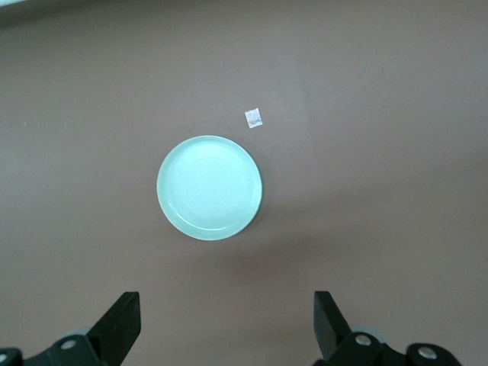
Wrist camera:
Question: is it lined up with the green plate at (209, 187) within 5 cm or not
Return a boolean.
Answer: False

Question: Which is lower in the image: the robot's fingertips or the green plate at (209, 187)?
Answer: The robot's fingertips

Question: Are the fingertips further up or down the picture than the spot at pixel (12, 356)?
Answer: Up

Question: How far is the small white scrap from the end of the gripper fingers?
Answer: approx 39.5 cm

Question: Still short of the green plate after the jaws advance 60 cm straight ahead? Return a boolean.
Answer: False

